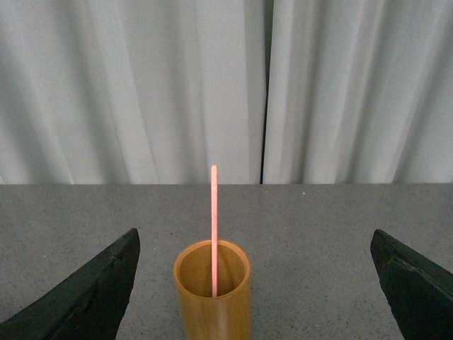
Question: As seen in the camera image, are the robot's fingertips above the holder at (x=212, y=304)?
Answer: yes

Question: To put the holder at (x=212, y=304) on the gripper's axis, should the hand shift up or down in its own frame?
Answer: down

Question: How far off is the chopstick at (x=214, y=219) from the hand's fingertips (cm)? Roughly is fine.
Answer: 22 centimeters

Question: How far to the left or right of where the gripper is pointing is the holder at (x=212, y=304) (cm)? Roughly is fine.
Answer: 2 centimeters to the left

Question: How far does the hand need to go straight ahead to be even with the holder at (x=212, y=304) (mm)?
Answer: 87 millimeters

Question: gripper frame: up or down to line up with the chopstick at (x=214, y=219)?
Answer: down

